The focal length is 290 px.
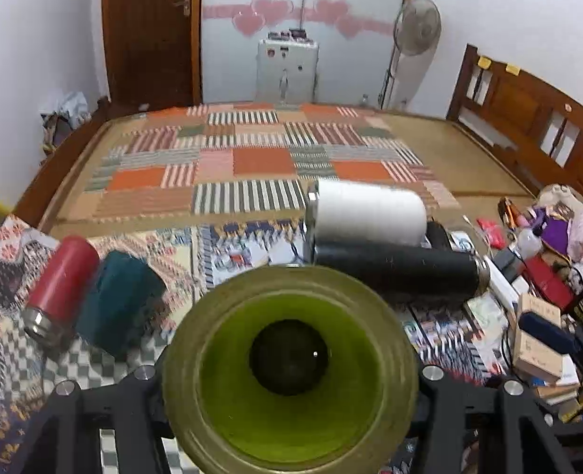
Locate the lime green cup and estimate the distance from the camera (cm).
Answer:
(290,391), 5.8 cm

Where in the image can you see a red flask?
[61, 287]

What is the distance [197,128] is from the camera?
1.02 meters

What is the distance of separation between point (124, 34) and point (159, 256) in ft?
8.77

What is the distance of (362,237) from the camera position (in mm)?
300

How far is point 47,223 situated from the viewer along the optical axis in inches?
23.42

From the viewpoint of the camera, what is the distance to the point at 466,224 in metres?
0.74

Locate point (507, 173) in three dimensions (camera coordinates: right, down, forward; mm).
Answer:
(1034, -306, 1084)

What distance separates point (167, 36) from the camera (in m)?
1.92

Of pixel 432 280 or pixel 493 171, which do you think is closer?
pixel 432 280

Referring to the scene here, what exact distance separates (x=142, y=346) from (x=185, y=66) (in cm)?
264.7

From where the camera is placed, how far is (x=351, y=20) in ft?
5.40

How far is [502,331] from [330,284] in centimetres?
61.4

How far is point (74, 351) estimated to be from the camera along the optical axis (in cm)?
22.2

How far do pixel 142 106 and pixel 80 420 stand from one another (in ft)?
9.54

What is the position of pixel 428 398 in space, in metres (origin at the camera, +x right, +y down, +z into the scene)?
(0.035, 0.041, 0.061)

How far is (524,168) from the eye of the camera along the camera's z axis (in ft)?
3.37

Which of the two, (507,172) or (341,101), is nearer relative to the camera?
(507,172)

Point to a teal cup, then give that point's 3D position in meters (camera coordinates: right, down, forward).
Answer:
(120,303), at (-0.147, 0.057, 0.214)

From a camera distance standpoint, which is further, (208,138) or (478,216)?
(208,138)
